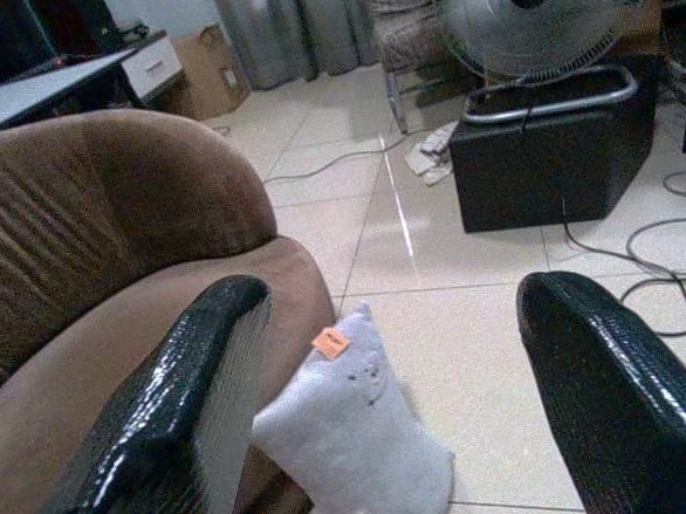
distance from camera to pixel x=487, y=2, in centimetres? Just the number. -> 106.7
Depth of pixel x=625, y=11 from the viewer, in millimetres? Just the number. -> 997
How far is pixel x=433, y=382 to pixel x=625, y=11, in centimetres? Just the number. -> 89.0
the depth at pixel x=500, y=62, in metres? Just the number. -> 1.146
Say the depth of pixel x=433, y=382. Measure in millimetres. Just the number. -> 1022
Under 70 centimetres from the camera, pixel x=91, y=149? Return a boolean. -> False
